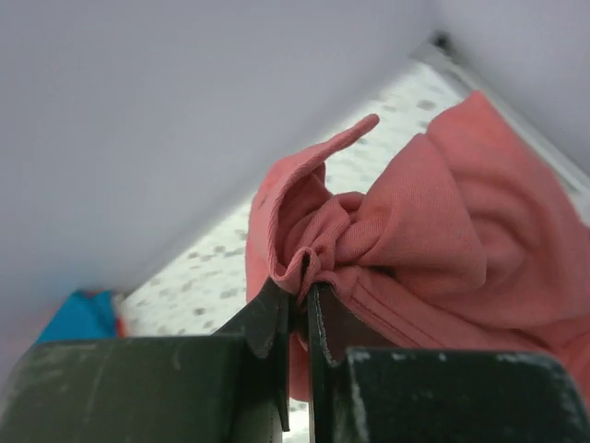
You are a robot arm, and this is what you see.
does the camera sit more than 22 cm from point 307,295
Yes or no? no
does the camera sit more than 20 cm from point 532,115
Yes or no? yes
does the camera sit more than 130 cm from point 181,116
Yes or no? no
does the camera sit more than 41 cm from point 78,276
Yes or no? yes
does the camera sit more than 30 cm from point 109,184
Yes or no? yes
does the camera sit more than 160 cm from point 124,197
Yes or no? no
